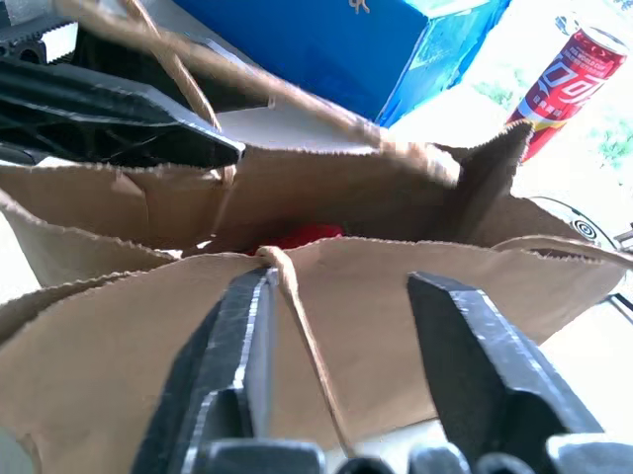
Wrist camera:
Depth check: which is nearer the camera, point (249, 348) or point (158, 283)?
Point (249, 348).
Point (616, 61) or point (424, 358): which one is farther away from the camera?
Point (616, 61).
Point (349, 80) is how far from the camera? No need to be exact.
Approximately 41 centimeters.
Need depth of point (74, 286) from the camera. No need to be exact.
Approximately 10 centimeters.
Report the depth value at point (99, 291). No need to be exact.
Approximately 10 centimeters.
